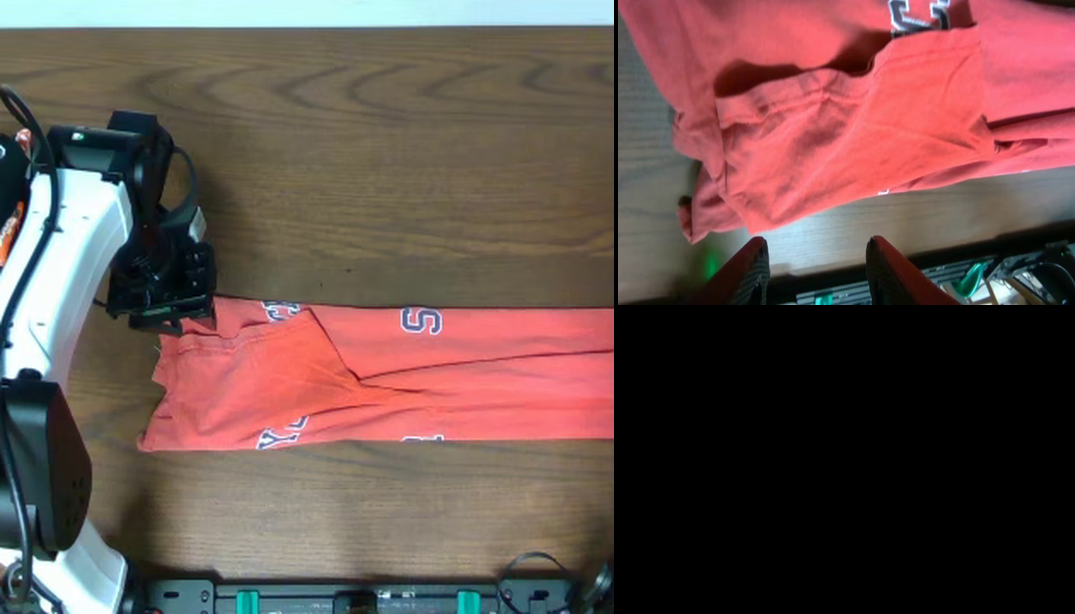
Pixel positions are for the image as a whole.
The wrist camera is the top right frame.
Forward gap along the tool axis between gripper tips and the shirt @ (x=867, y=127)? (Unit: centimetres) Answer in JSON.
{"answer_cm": 12.4}
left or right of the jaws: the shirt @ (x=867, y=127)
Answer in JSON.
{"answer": "right"}
